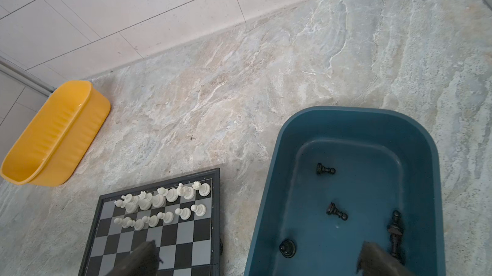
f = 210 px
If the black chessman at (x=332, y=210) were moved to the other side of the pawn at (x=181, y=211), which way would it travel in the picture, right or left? left
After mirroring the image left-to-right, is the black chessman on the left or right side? left
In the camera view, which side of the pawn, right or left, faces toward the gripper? right
